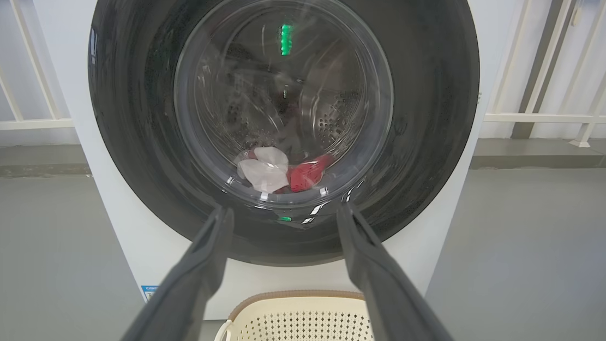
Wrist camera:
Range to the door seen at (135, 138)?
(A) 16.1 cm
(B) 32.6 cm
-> (B)
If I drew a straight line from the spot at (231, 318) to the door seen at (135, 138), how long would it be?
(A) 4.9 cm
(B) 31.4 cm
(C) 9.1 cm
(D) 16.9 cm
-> (B)
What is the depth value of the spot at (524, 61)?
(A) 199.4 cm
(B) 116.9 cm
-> (B)
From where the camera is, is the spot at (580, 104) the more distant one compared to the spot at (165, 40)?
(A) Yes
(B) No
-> (A)
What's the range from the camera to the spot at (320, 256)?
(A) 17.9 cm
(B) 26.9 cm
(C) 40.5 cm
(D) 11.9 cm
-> (C)
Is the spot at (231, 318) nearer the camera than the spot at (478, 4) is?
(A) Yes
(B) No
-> (B)
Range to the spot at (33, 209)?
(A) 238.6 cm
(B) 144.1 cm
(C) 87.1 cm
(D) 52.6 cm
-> (C)
